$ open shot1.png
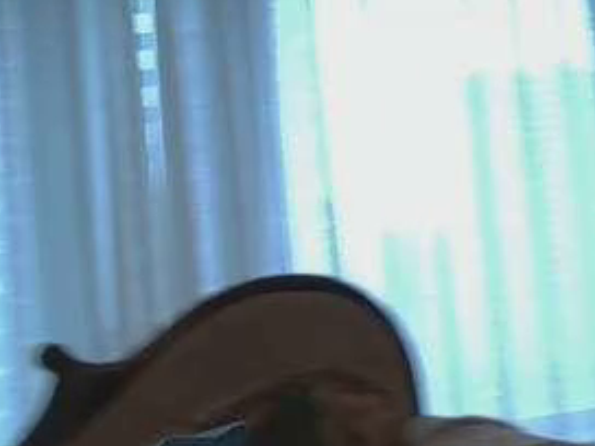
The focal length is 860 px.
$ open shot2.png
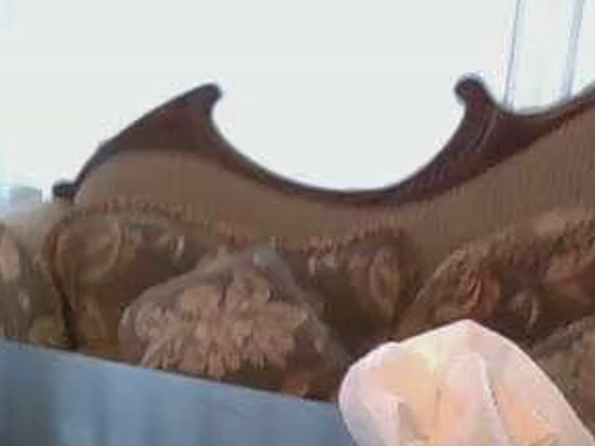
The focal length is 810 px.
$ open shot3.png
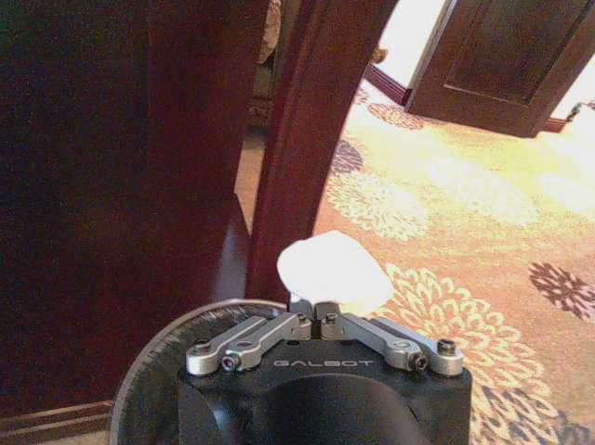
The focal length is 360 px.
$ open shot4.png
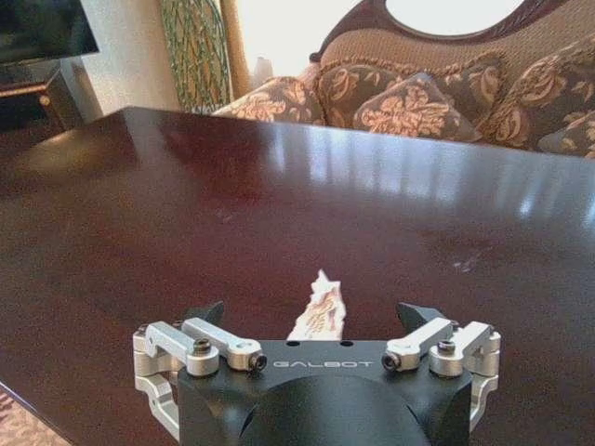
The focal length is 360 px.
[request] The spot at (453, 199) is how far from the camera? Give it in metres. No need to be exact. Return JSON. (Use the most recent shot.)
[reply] {"result_m": 0.4}
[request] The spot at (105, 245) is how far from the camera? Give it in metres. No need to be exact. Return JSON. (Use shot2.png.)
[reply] {"result_m": 1.6}
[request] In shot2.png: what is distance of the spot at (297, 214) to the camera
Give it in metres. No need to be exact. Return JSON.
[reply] {"result_m": 1.7}
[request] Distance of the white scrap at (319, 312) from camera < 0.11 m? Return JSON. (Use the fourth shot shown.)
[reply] {"result": false}
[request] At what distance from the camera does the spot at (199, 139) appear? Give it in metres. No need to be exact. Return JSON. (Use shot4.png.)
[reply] {"result_m": 0.5}
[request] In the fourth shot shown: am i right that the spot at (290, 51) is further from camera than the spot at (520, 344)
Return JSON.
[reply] {"result": true}
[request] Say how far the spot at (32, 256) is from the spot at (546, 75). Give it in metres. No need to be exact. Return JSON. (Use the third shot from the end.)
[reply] {"result_m": 1.4}
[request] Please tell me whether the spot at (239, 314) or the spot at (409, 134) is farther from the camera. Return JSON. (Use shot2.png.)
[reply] {"result": "spot at (409, 134)"}
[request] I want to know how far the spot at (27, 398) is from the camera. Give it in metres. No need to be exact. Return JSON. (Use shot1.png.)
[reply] {"result_m": 2.4}
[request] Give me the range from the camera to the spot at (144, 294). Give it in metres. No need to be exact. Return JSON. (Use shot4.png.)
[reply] {"result_m": 0.3}
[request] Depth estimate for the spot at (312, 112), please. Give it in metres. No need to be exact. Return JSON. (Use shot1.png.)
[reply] {"result_m": 2.7}
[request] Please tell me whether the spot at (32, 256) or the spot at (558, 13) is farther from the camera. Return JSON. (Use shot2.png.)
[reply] {"result": "spot at (558, 13)"}
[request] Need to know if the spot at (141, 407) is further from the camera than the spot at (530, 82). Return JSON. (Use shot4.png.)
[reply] {"result": false}
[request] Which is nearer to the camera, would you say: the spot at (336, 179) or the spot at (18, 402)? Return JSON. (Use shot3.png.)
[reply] {"result": "spot at (18, 402)"}
